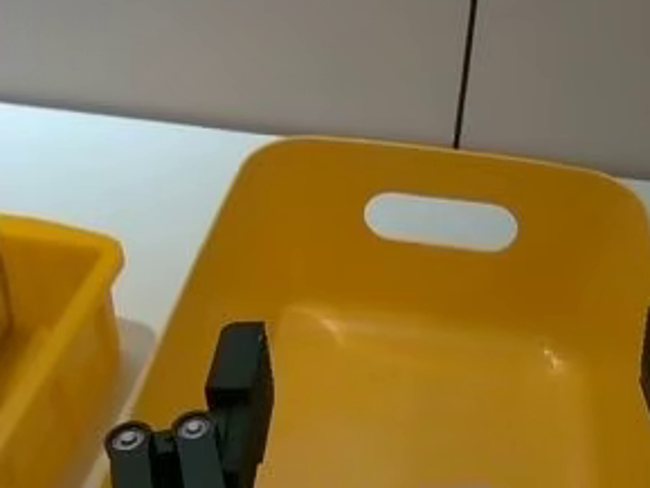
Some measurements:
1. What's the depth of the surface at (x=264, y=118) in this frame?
Approximately 0.659 meters.
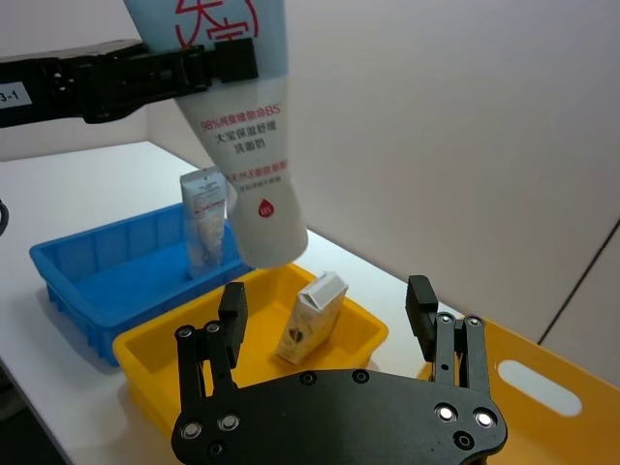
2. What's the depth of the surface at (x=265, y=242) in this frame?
Approximately 0.218 meters.
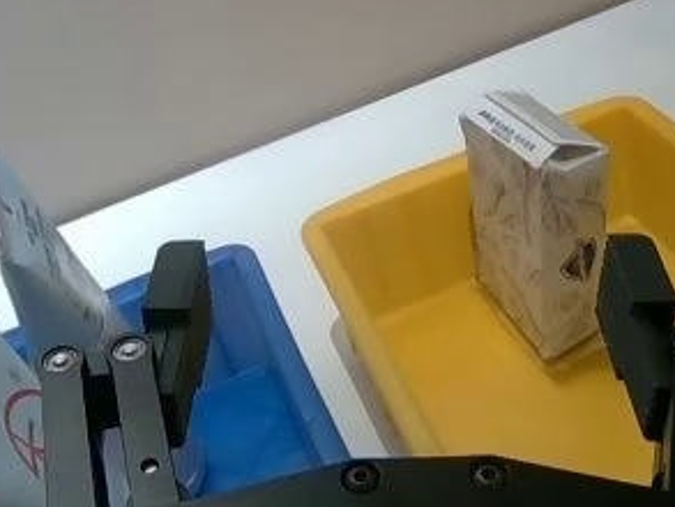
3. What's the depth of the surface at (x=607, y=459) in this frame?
Approximately 0.384 meters.
